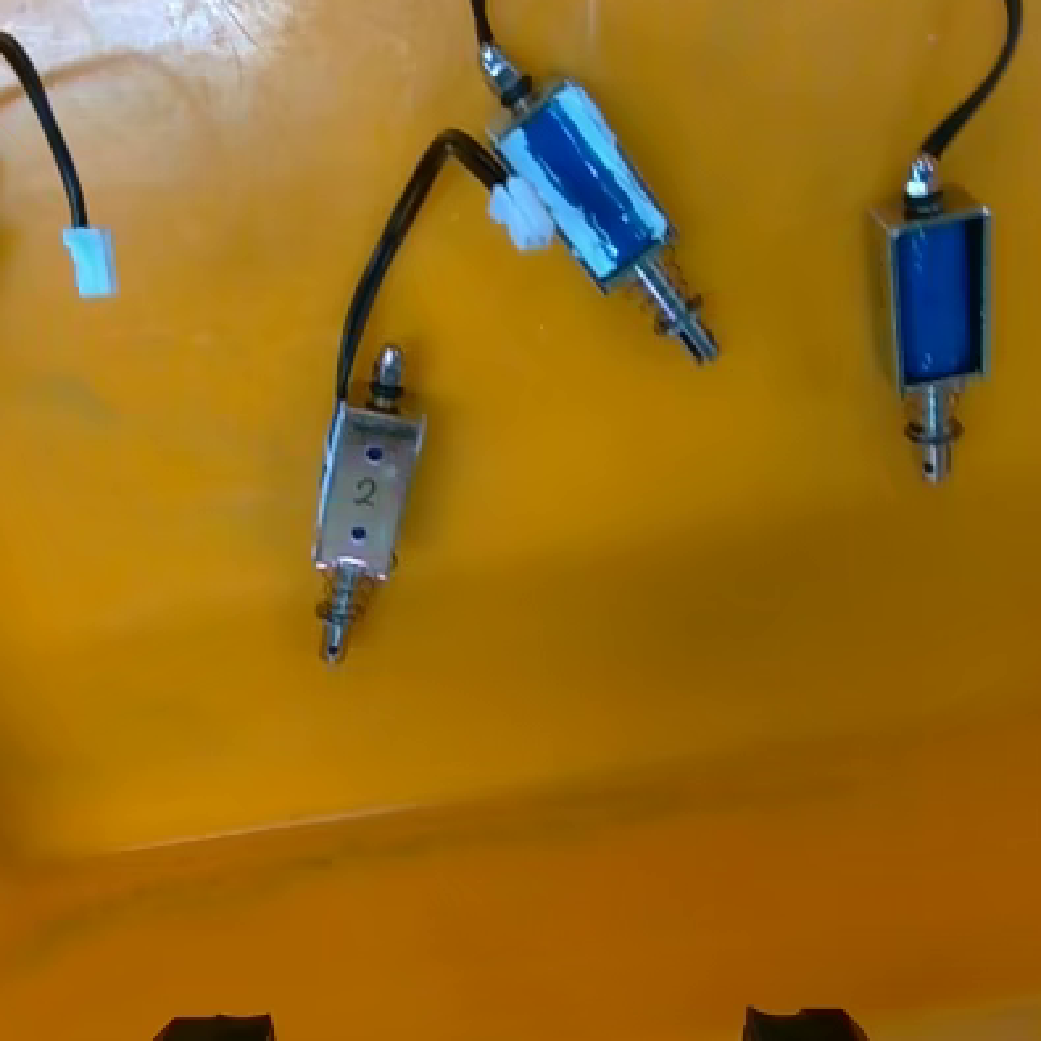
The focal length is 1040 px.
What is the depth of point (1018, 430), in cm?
19.0
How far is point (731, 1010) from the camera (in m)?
0.169
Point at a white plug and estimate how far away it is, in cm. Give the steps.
Position in the image: (517, 209)
Edges: (497, 184), (547, 246)
Size in the image = √((547 − 497)² + (246 − 184)²) = 80 px
True size ≈ 1.3 cm
Distance = focal length × true size ÷ size in the image = 1040 × 1.3 ÷ 80 = 16.9 cm
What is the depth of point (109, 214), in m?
0.168
